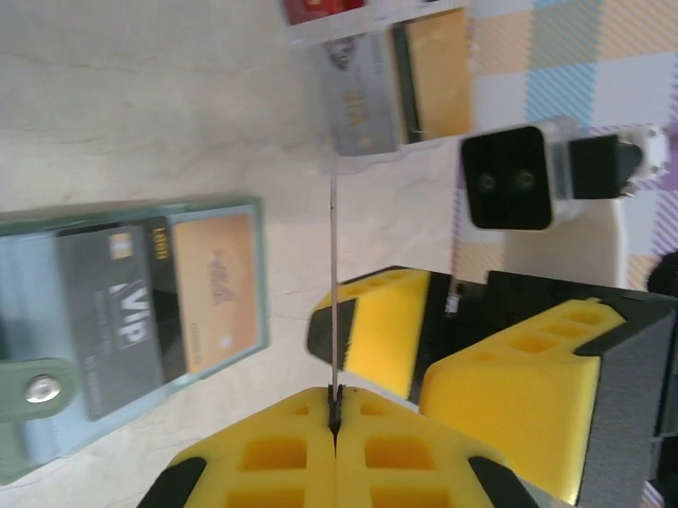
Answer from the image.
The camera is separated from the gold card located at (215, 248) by 237 mm.
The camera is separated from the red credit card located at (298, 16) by 276 mm.
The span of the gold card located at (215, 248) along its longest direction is 87 mm.
